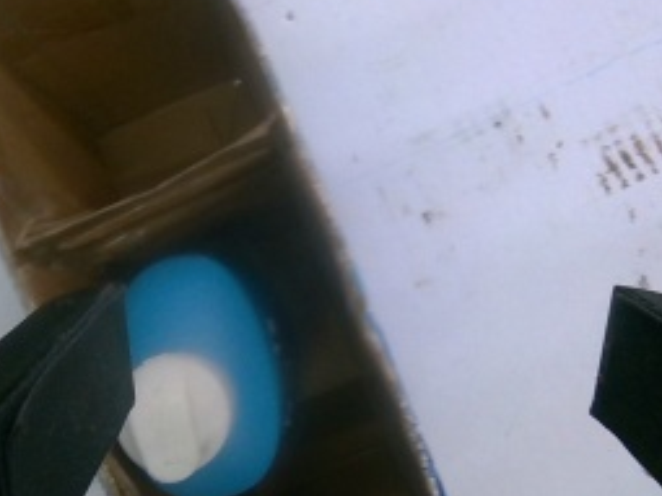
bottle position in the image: (203, 377)
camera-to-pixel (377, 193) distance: 36cm
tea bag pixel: no tea bag in view
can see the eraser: N
